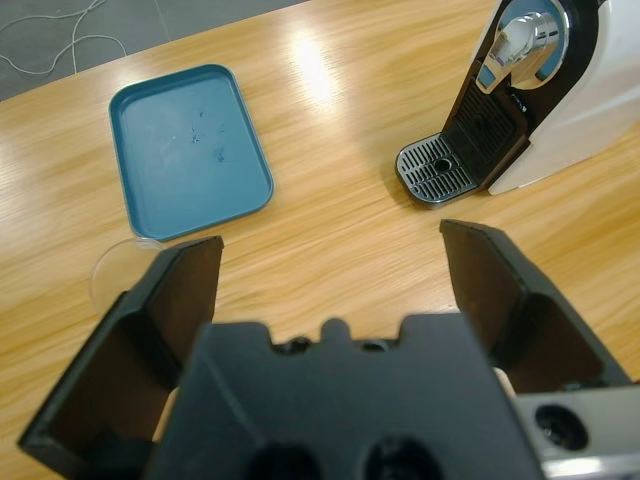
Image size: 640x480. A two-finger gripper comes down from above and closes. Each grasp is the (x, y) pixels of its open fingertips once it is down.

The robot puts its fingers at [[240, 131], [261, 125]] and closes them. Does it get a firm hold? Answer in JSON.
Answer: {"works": true}

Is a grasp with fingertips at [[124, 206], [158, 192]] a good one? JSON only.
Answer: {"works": false, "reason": "off_balance"}

